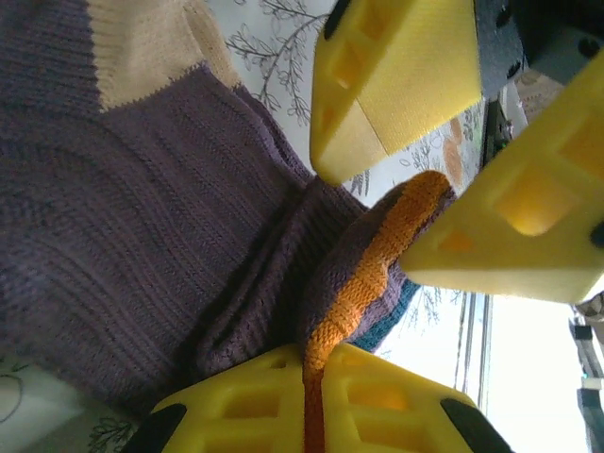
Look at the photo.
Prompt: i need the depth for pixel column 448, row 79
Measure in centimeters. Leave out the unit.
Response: 10.5

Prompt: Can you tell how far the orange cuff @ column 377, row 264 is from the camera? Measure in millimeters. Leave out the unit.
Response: 88

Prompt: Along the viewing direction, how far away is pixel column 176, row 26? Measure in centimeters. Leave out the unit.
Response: 10.1

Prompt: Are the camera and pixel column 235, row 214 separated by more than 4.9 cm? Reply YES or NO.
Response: YES

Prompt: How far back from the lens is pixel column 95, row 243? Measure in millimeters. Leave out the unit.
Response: 76

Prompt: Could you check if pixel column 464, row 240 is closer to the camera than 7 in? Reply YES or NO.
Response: YES

